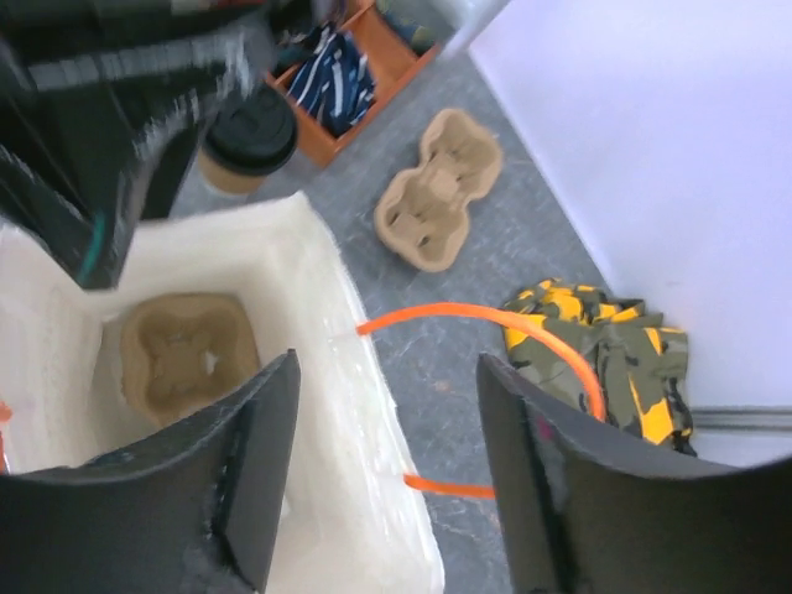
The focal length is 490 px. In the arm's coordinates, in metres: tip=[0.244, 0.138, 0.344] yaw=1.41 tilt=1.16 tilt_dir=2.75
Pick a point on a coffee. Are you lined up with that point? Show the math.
Coffee: at (249, 139)
Where the gripper would land, going straight down: (219, 400)
Offset right in the picture ≈ -0.008 m (measured in the arm's xy plane; from this camera angle, the point appears right of the landing spot)
Offset up in the picture ≈ 0.205 m
Picture right, in the arm's axes = (cos(yaw), sin(yaw)) = (cos(1.41), sin(1.41)) = (0.160, 0.987)
Picture up, in the arm's axes = (-sin(yaw), cos(yaw)) = (-0.987, 0.160)
Move = offset right * picture right + offset up * picture up = -0.008 * (0.160, 0.987) + 0.205 * (-0.987, 0.160) = (-0.204, 0.025) m
New position = tip + move = (0.244, 0.138) + (-0.204, 0.025) = (0.040, 0.163) m
Distance to move = sqrt((-0.204)^2 + 0.025^2) = 0.206 m
Lined up (within 0.02 m)? 0.206 >= 0.02, so no
